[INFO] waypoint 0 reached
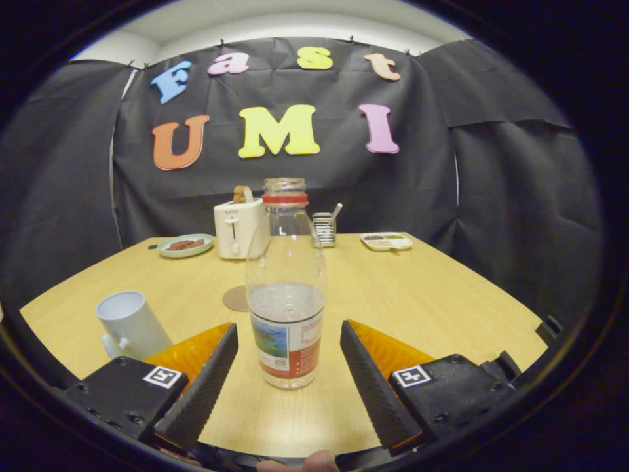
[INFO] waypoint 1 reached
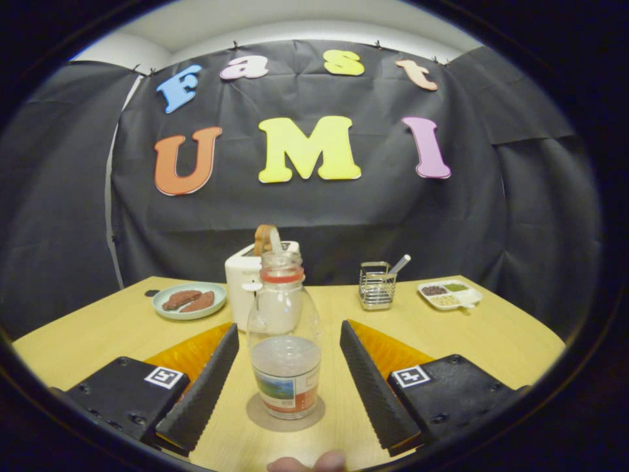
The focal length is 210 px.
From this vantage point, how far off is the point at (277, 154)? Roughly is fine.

68 centimeters.

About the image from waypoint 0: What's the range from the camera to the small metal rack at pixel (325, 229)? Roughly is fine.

65 centimeters.

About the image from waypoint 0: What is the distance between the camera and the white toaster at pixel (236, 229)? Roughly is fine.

51 centimeters.

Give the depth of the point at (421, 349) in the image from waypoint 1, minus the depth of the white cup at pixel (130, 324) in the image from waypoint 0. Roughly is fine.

13 centimeters.

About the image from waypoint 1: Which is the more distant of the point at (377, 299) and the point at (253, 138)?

The point at (253, 138).

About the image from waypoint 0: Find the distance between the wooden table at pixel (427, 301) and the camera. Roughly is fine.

34 centimeters.

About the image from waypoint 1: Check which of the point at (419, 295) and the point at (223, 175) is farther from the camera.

The point at (223, 175).

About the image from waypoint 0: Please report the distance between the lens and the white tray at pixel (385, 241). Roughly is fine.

64 centimeters.

